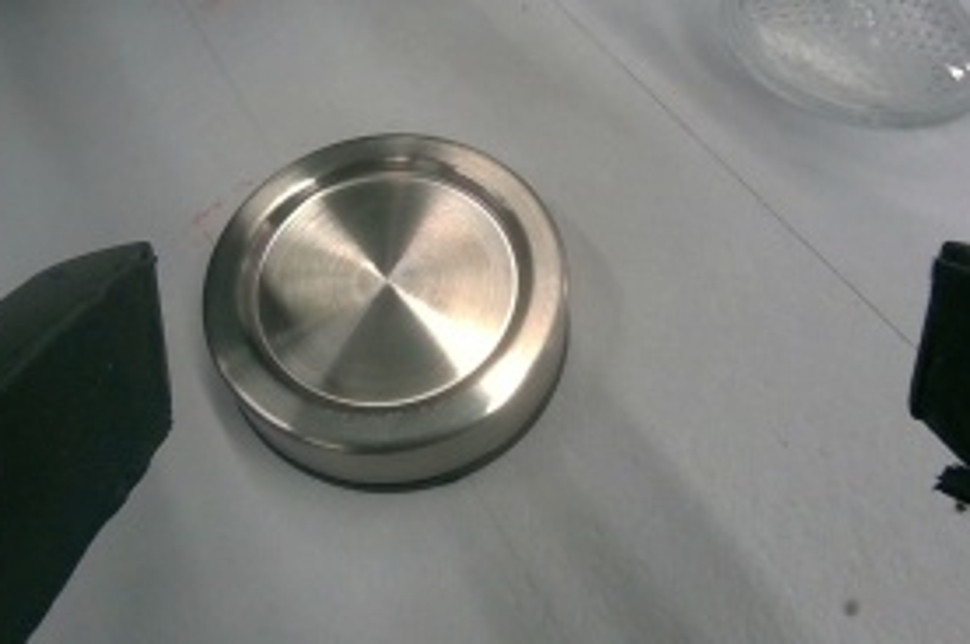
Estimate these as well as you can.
Verify: width of the metal lid > 4 cm? Return a boolean.
Answer:
true
